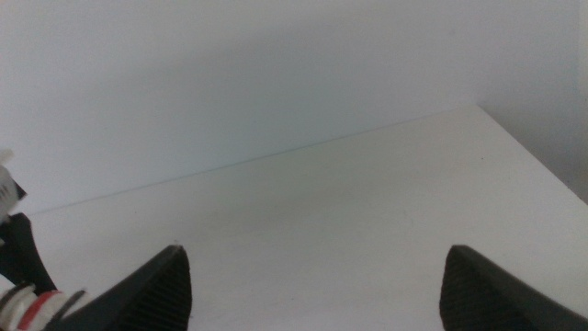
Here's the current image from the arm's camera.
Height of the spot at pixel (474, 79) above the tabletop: 4 centimetres
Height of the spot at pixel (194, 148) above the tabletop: 4 centimetres
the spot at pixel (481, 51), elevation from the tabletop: 8 centimetres
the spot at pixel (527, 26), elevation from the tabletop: 10 centimetres
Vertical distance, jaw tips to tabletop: 19 centimetres
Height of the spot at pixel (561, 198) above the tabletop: 0 centimetres
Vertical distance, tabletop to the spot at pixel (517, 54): 6 centimetres
